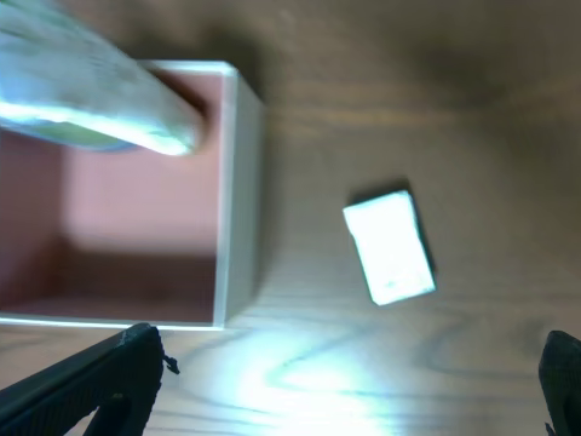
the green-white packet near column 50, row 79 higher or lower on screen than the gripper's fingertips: higher
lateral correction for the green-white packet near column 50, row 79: left
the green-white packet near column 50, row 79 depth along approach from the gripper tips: 14 centimetres
